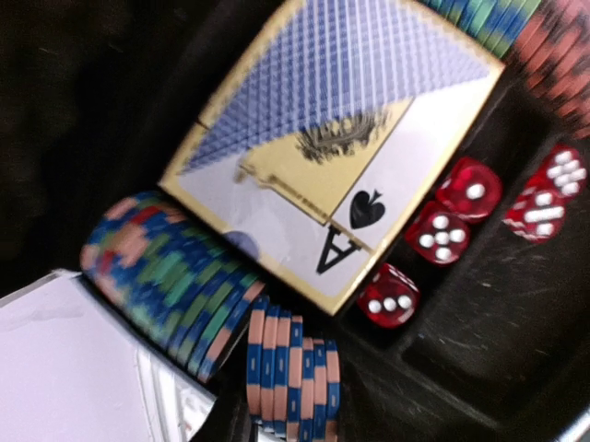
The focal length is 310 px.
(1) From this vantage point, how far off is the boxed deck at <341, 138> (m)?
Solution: 0.081 metres.
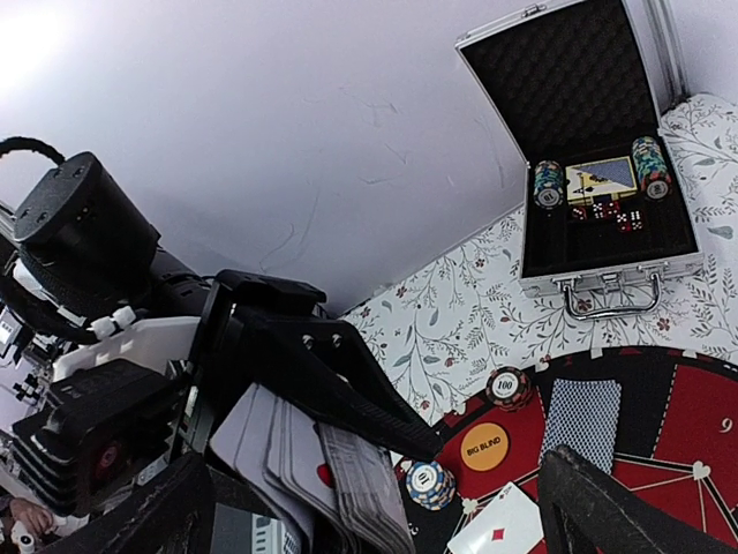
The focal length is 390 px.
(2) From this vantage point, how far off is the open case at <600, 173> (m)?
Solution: 0.425 metres.
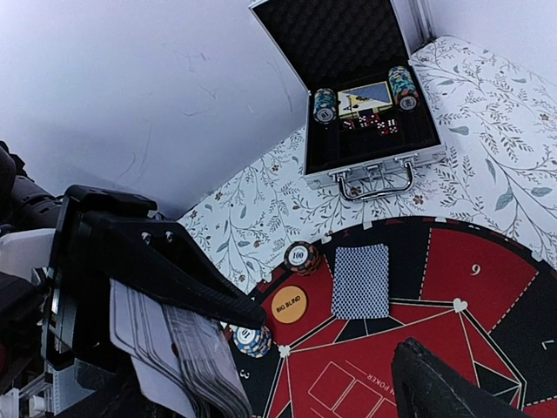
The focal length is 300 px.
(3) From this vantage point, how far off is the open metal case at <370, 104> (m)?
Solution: 0.445 metres.
